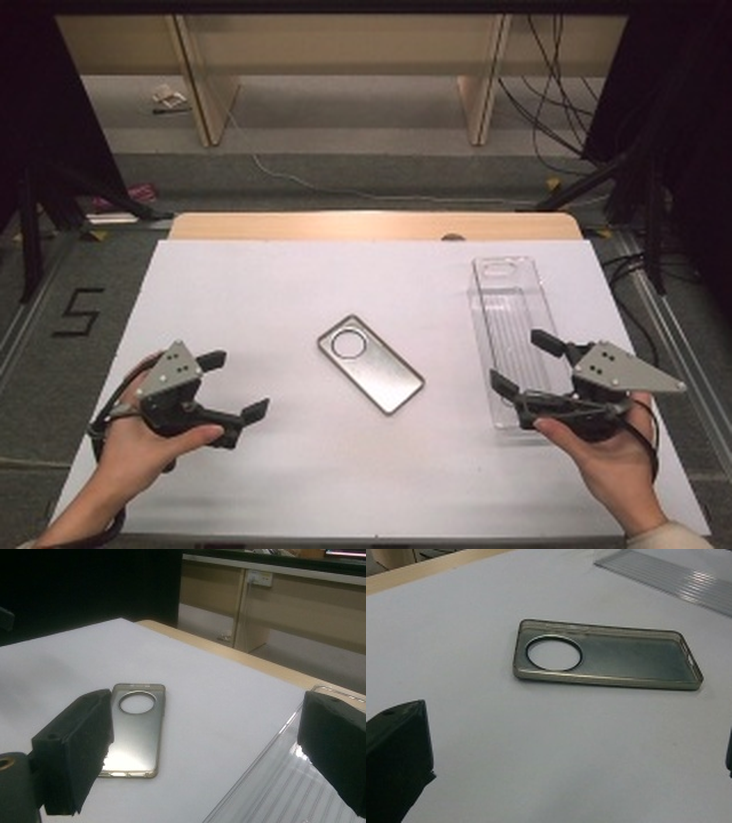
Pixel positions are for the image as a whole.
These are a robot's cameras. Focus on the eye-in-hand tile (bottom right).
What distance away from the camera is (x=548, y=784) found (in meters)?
0.195

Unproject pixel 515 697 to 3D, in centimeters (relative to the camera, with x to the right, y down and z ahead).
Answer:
(-2.7, 0.9, 24.9)

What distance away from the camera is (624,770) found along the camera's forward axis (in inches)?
8.07

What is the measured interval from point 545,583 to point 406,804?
36.2 cm

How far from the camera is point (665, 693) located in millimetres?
262

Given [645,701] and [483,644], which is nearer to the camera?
[645,701]

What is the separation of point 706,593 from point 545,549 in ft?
0.826

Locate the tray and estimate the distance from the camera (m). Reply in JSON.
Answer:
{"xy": [713, 567], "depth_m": 0.368}

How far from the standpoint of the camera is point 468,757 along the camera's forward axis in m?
0.206

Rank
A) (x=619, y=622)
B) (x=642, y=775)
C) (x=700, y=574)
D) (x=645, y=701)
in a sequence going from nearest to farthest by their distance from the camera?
(x=642, y=775), (x=645, y=701), (x=619, y=622), (x=700, y=574)

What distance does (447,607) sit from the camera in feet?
1.140

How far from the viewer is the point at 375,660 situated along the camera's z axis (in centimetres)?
27.5

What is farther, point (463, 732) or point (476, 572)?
point (476, 572)

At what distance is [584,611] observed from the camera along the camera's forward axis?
13.95 inches

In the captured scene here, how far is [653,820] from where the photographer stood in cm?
18.0

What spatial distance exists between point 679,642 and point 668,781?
167mm

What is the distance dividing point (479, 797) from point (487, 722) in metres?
0.059

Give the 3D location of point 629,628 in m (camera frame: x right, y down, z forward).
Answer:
(0.086, -0.061, 0.323)
